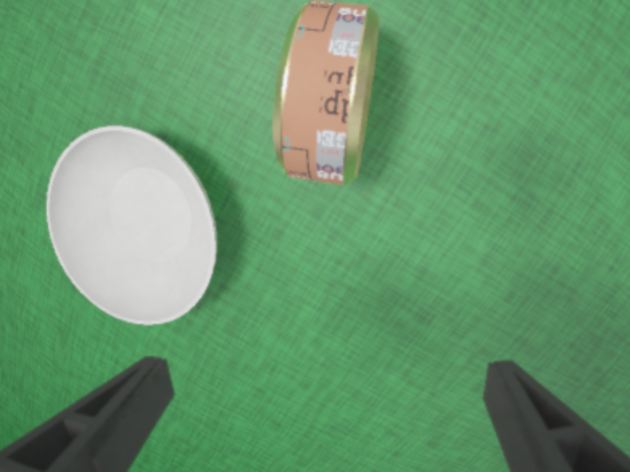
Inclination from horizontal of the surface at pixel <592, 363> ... 0 degrees
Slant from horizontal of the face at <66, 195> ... 58 degrees
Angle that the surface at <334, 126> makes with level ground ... 17 degrees
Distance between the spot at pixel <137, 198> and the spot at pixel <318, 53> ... 17.2cm
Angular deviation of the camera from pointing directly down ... 21 degrees
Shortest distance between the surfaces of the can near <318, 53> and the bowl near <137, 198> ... 4.9cm
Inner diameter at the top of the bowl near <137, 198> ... 11.8cm
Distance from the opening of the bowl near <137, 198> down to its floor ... 3.4cm
